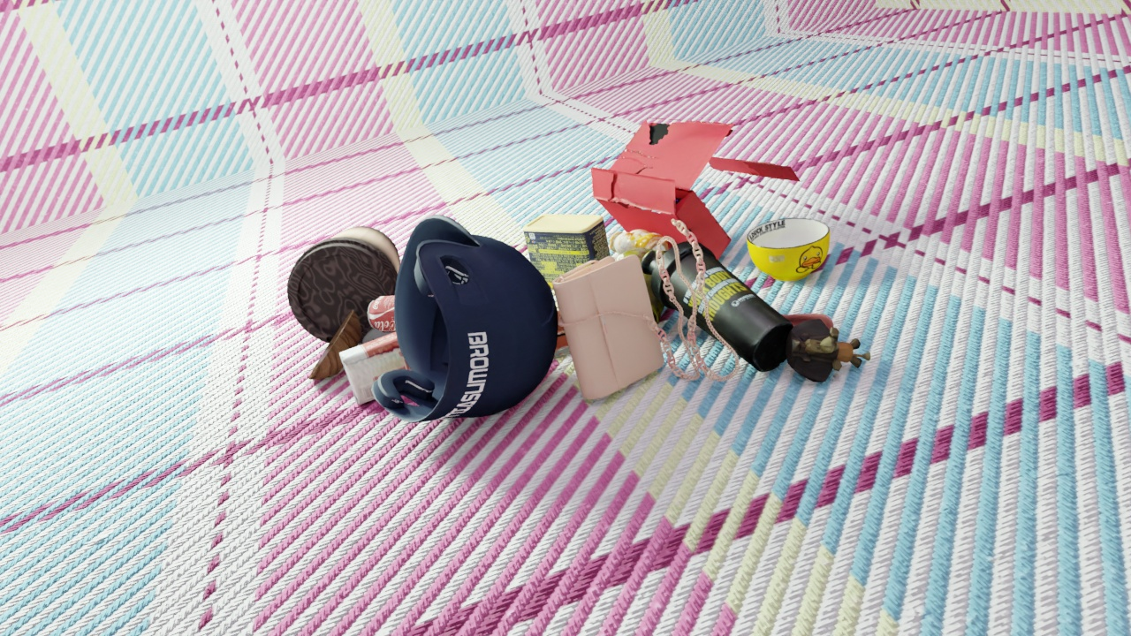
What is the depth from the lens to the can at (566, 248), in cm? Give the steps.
Edges: (526, 248), (609, 248)
True size across the line of sight ≈ 13.4 cm
Size in the image = 609 − 526 = 83 px
Focal length ≈ 810 px
Depth = focal length × true size ÷ size in the image = 810 × 13.4 ÷ 83 = 130.8 cm
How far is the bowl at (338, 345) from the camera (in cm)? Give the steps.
Edges: (359, 317), (316, 381)
True size across the line of sight ≈ 11.4 cm
Size in the image = √((359 − 316)² + (381 − 317)²) = 77 px
Depth = focal length × true size ÷ size in the image = 810 × 11.4 ÷ 77 = 119.9 cm
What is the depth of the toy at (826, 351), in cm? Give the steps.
Edges: (787, 354), (870, 354)
True size across the line of sight ≈ 9.6 cm
Size in the image = 870 − 787 = 83 px
Depth = focal length × true size ÷ size in the image = 810 × 9.6 ÷ 83 = 93.7 cm
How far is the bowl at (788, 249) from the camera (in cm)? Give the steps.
Edges: (747, 247), (829, 247)
True size across the line of sight ≈ 12.1 cm
Size in the image = 829 − 747 = 82 px
Depth = focal length × true size ÷ size in the image = 810 × 12.1 ÷ 82 = 119.5 cm
